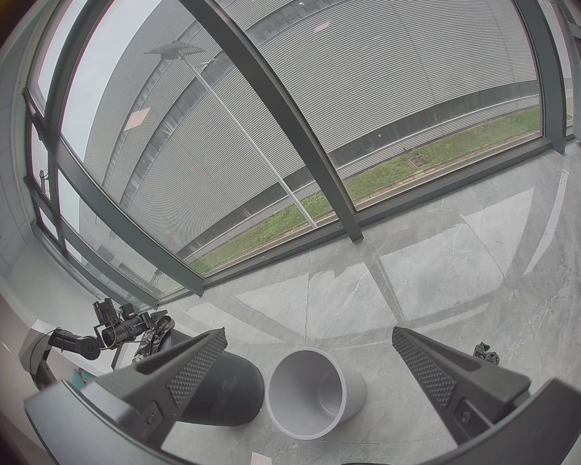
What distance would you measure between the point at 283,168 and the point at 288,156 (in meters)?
0.07

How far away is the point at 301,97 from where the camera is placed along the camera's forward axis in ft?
1.98

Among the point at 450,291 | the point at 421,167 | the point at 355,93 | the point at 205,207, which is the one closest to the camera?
the point at 450,291

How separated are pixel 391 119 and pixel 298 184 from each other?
0.53 m

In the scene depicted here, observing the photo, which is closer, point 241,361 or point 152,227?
point 241,361

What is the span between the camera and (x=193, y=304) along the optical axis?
1.51 m

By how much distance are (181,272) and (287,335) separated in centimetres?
121.5

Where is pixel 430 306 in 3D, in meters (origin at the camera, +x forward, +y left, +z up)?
(0.461, -0.471, -0.248)

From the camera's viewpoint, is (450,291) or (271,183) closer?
(450,291)

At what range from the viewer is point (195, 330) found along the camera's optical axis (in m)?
1.20

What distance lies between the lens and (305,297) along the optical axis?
2.733ft

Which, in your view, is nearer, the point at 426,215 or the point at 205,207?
the point at 426,215

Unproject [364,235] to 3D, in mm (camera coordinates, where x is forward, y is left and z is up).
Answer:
(881, -385, -12)

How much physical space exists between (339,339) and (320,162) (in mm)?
682

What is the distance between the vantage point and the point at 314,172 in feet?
2.24

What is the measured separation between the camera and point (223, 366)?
0.52 metres

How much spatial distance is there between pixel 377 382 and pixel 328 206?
820 mm

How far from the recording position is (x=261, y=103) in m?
0.64

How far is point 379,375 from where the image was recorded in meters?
0.42

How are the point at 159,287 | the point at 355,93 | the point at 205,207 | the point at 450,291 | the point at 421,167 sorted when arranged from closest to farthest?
the point at 450,291 → the point at 355,93 → the point at 421,167 → the point at 205,207 → the point at 159,287

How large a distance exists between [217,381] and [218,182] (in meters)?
0.90

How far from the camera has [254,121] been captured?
0.70m

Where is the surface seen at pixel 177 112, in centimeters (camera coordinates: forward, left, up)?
(67.2, 54.1, 56.7)
